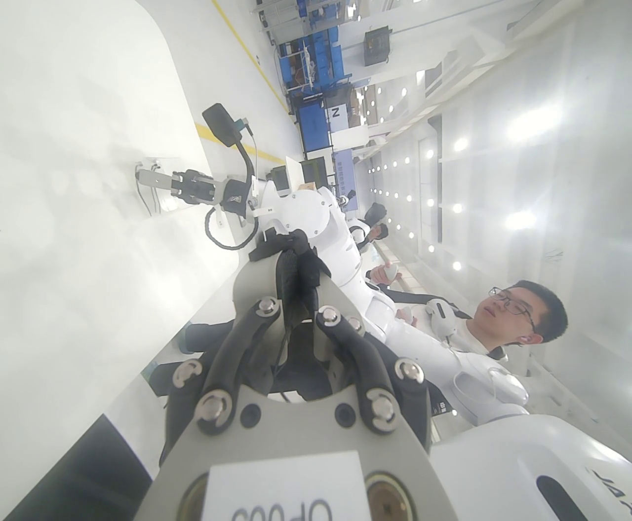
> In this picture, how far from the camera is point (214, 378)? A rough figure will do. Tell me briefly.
It's roughly 0.07 metres from the lens.
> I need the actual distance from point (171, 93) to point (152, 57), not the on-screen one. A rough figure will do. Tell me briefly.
Roughly 0.06 metres in a straight line.
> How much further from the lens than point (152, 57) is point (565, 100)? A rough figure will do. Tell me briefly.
Estimated 2.78 metres.
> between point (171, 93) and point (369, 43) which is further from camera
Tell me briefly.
Point (369, 43) is more distant.
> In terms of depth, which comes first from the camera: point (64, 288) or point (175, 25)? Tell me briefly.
That's point (64, 288).
